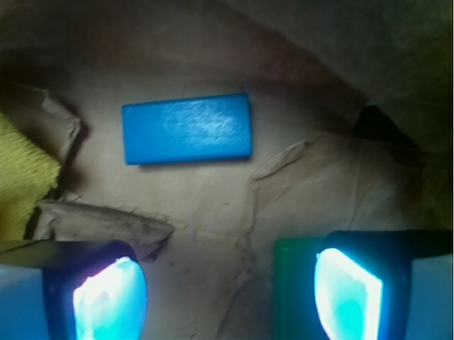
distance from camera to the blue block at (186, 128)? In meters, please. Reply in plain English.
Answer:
The blue block at (186, 128) has a depth from the camera of 0.110 meters.
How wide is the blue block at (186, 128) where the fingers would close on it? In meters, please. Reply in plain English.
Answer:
The breadth of the blue block at (186, 128) is about 0.029 meters.
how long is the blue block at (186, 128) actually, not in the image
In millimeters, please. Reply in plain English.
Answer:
End to end, the blue block at (186, 128) spans about 61 millimeters.
